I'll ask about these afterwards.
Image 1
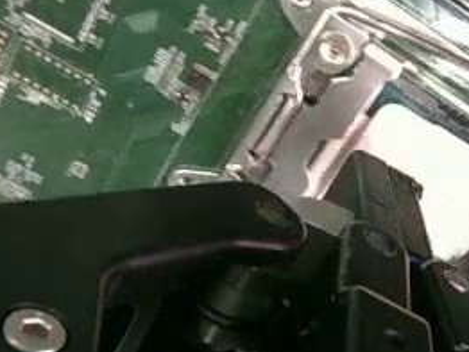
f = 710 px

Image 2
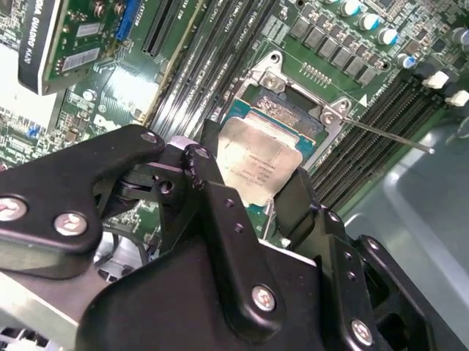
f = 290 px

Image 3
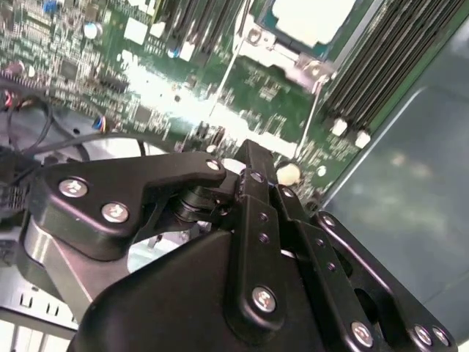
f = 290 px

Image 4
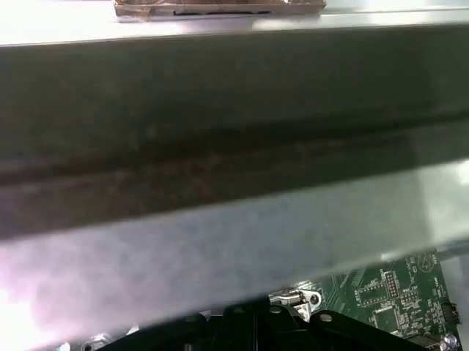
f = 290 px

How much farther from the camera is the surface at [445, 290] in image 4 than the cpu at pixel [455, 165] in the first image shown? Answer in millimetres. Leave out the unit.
28

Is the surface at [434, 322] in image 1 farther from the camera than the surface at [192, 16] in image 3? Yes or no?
no

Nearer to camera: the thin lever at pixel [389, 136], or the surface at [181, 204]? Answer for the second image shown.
surface at [181, 204]

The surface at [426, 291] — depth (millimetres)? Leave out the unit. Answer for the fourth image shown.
192

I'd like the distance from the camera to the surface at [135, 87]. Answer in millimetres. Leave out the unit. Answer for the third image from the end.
192

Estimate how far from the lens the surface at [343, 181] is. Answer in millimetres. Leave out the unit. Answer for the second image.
222

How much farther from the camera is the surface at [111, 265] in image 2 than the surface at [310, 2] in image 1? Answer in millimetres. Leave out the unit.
132

